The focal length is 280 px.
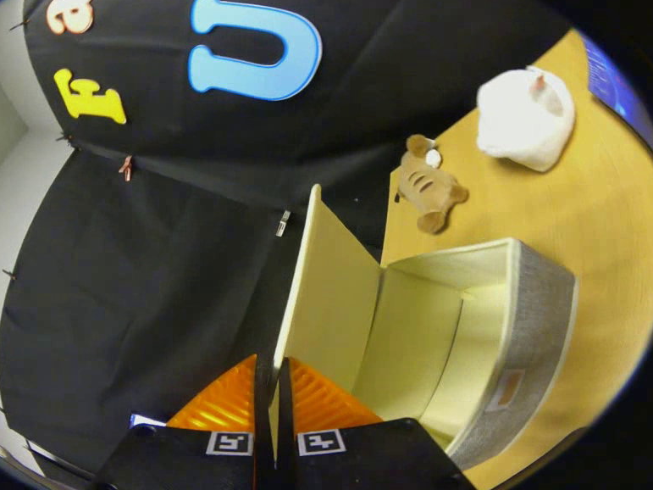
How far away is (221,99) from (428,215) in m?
0.615

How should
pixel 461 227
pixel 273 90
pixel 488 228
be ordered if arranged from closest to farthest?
pixel 488 228 → pixel 461 227 → pixel 273 90

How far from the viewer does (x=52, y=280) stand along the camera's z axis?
695 millimetres

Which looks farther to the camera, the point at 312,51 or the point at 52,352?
the point at 52,352

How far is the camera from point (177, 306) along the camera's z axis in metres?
0.836

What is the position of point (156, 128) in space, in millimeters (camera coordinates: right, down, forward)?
(-573, -476, 755)

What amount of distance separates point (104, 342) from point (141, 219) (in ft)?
1.882

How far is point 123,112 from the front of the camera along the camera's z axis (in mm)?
668

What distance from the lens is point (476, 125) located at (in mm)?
453

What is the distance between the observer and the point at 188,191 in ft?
3.243

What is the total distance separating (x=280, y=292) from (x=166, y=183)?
2.262ft

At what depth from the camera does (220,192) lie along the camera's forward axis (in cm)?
100.1

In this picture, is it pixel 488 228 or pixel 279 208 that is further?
pixel 279 208

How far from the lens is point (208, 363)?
2.644 feet

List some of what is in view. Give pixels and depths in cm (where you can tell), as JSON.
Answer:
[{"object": "grey fabric storage box", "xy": [543, 309]}, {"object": "wooden table", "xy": [606, 207]}, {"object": "small brown plush bear", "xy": [428, 186], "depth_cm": 49.4}]

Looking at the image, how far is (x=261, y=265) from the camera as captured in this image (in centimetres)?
96.4

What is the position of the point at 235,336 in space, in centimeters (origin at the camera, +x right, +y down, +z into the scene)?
(-30.1, 36.0, 86.4)

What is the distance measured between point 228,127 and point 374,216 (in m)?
0.618
